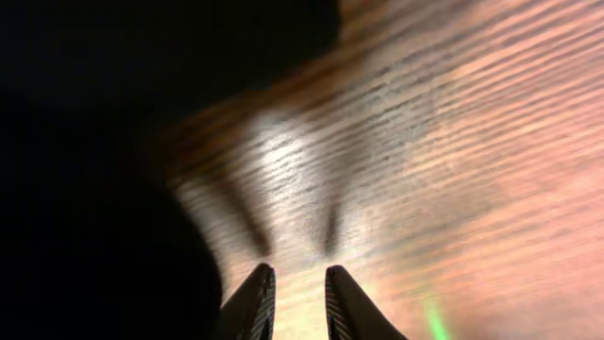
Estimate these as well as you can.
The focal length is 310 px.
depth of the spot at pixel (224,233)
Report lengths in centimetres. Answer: I'd estimate 9 centimetres.
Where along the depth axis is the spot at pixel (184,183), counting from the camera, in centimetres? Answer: I'd estimate 8 centimetres.
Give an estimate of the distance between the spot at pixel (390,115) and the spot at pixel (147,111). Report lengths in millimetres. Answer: Best guess: 51 millimetres.
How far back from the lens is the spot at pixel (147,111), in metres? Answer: Roughly 0.06 metres.
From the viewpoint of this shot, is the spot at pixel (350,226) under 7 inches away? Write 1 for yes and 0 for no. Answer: 1
